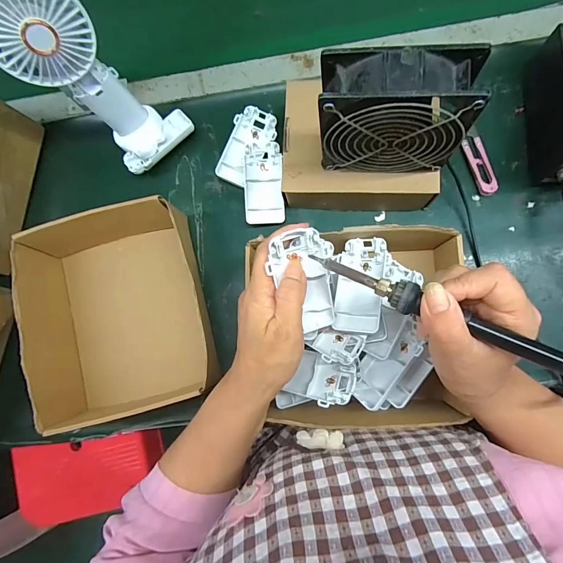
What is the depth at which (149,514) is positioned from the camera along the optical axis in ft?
0.99

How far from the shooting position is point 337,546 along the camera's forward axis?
21.3 cm

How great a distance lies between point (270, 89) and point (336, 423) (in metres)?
0.40

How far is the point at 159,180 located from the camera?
43.6 centimetres

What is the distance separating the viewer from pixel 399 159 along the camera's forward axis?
32.4 cm

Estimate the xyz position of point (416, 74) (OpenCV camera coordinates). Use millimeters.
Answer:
(96, -145, 240)

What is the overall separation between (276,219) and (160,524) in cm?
31.6

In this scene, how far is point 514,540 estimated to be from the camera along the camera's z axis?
19.5 cm

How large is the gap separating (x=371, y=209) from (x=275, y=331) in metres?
0.21

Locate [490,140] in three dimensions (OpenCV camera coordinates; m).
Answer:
(0.247, -0.165, 0.399)

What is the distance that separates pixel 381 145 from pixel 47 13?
0.30m

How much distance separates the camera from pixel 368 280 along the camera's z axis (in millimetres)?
248

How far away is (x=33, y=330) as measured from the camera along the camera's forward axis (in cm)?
37.7

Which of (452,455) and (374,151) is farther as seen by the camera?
(374,151)

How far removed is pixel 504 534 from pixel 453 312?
0.433 feet

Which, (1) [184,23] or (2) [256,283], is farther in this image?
(1) [184,23]

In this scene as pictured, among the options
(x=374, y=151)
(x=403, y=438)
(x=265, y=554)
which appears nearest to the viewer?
(x=265, y=554)

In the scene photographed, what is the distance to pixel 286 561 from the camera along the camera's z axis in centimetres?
20.1

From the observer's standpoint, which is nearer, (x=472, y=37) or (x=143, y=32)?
(x=472, y=37)

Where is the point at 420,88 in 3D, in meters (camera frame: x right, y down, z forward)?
(0.098, -0.135, 0.239)

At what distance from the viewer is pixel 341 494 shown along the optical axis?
0.788 ft

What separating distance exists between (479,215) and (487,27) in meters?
0.23

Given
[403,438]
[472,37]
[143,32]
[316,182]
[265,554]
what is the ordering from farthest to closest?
[143,32] → [472,37] → [316,182] → [403,438] → [265,554]
